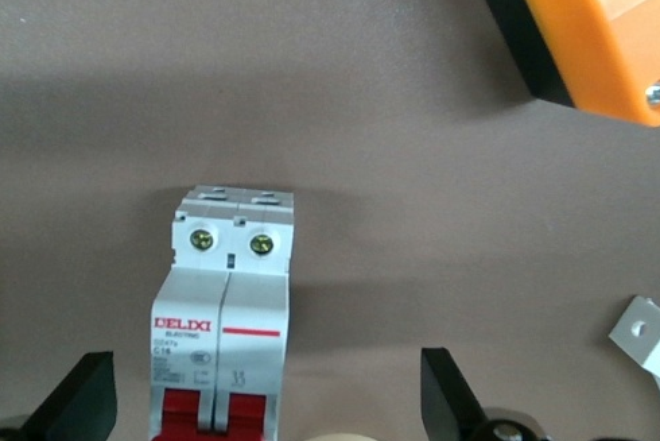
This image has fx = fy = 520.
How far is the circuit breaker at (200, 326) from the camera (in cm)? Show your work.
Actual span ≈ 3.6 cm
Opposite edges: (152, 323), (287, 332)
Span in pixels = √((287 − 152)² + (332 − 323)²) = 135 px
Distance from the camera = focal length × actual span ÷ span in pixels = 520 × 3.6 ÷ 135 = 13.9 cm
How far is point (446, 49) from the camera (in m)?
0.182
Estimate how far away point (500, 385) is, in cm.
21.4
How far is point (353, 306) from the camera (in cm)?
20.6
